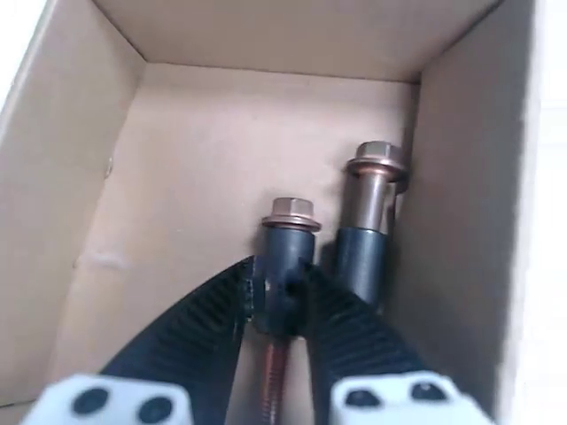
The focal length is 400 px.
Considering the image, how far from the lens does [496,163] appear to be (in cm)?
9.8

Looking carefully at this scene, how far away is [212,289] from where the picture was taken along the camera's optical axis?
11.5cm

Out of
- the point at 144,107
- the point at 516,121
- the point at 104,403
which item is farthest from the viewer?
the point at 144,107

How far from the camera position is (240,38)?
0.16 metres

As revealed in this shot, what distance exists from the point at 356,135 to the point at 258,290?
72 millimetres

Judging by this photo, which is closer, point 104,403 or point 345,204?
point 104,403

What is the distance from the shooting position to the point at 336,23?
137 millimetres

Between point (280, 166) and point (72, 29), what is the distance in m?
0.09

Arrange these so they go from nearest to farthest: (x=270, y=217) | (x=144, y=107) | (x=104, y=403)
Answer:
(x=104, y=403), (x=270, y=217), (x=144, y=107)

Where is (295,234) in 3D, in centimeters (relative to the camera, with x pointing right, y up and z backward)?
(0.1, -0.7, -12.8)

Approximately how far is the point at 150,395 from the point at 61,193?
4.16 inches

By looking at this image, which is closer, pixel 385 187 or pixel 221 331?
pixel 221 331

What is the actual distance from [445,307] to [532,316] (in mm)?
23

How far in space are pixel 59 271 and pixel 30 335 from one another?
0.03m

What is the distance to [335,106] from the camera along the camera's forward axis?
16.2 centimetres

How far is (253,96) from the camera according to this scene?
0.17m

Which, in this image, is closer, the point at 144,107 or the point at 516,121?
the point at 516,121

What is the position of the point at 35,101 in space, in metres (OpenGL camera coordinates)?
(-0.086, 0.037, -0.133)

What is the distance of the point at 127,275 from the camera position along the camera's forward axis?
0.523ft

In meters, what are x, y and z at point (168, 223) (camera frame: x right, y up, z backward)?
(-0.050, -0.004, -0.162)

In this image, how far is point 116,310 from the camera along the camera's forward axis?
0.16m

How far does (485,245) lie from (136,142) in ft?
0.47

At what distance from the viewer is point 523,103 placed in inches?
3.76
